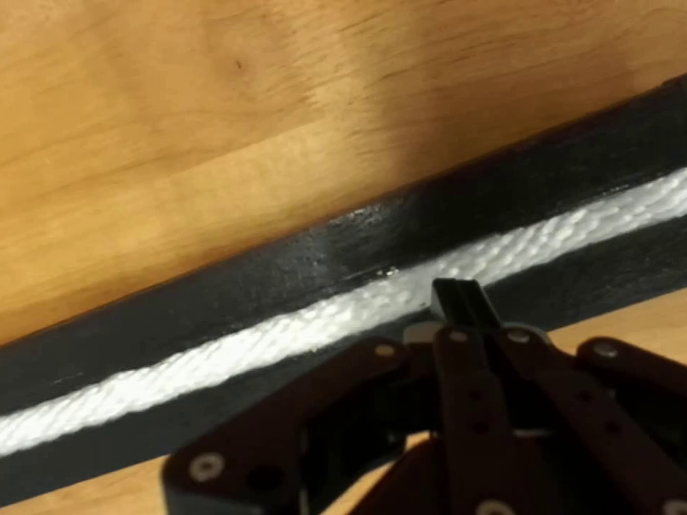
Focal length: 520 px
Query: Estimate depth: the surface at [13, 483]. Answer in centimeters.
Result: About 24.1 cm.
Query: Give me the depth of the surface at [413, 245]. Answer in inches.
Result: About 7.3 in.
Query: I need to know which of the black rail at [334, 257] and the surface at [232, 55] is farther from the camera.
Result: The surface at [232, 55].
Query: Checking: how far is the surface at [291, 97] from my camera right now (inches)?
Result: About 9.1 in.
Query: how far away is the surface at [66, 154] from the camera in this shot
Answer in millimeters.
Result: About 251 mm.
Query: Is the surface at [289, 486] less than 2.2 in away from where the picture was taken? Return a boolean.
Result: False
